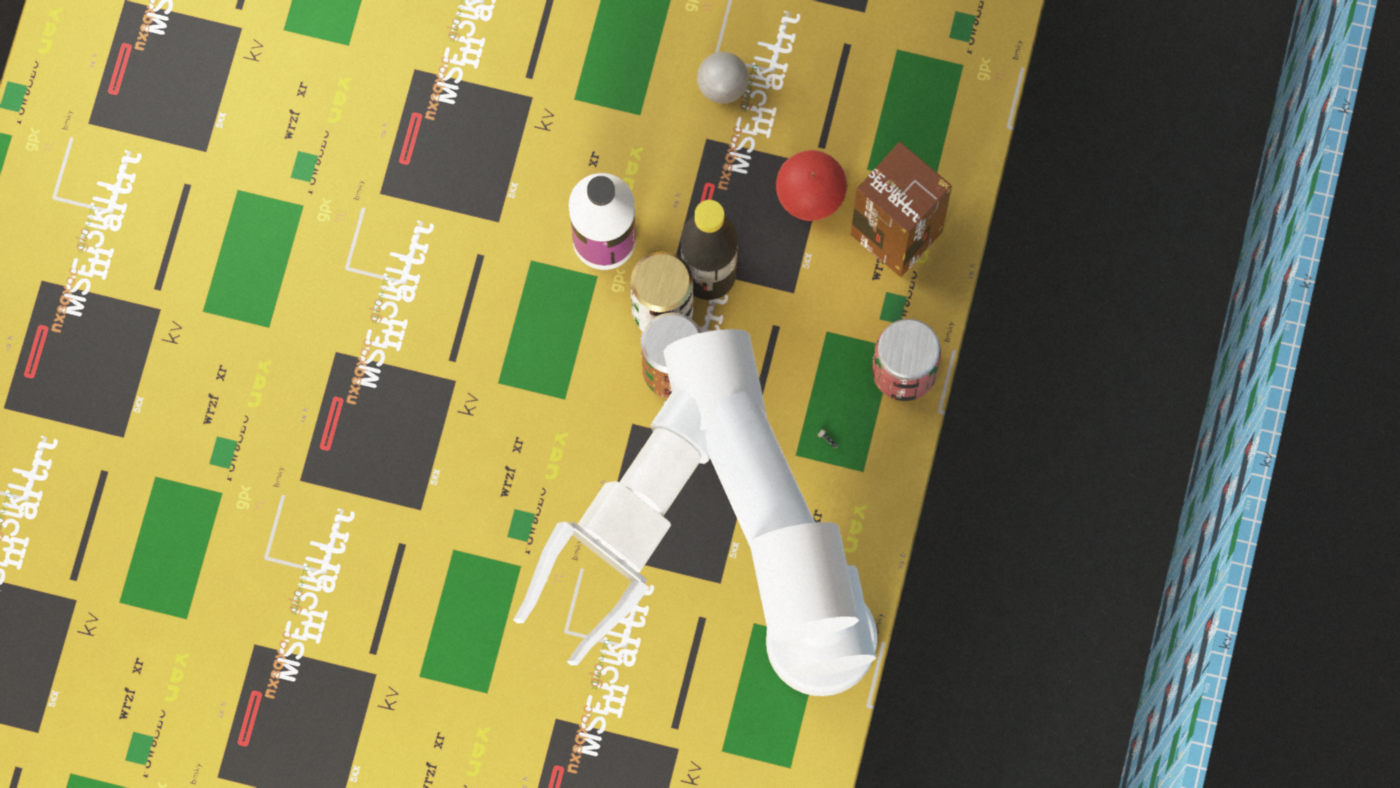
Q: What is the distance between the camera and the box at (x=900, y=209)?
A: 4.45 meters
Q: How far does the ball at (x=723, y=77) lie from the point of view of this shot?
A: 4.61 meters
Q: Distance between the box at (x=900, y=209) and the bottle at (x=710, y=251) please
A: 0.20 meters
